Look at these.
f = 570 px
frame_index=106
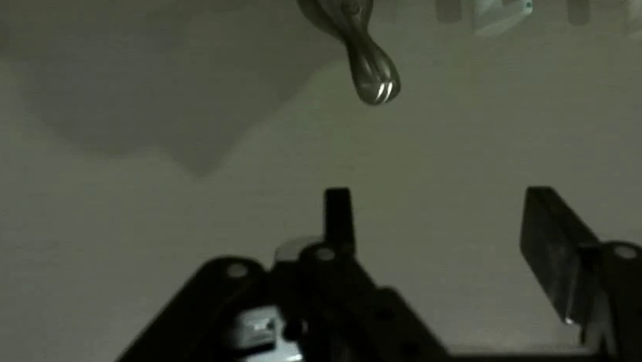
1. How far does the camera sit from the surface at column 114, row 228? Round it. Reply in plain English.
The surface at column 114, row 228 lies at roughly 0.42 m from the camera.
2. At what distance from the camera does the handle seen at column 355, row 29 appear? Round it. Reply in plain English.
From the viewpoint of this photo, the handle seen at column 355, row 29 is 0.33 m away.
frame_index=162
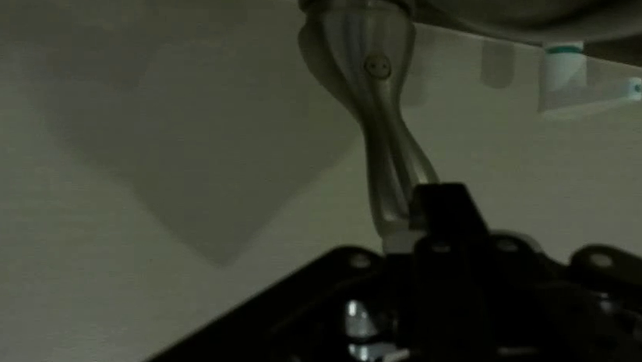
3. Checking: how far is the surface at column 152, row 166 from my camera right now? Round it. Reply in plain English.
The range from the camera to the surface at column 152, row 166 is 0.32 m.
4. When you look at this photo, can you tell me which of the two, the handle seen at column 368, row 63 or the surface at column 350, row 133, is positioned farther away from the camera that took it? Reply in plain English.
Of the handle seen at column 368, row 63 and the surface at column 350, row 133, the more remote from the camera is the surface at column 350, row 133.
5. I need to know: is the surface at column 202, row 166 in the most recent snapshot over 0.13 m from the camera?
yes
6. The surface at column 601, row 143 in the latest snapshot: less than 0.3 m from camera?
no
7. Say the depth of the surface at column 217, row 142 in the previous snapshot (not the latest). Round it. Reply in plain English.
Looking through the camera, the surface at column 217, row 142 in the previous snapshot (not the latest) is about 0.44 m away.
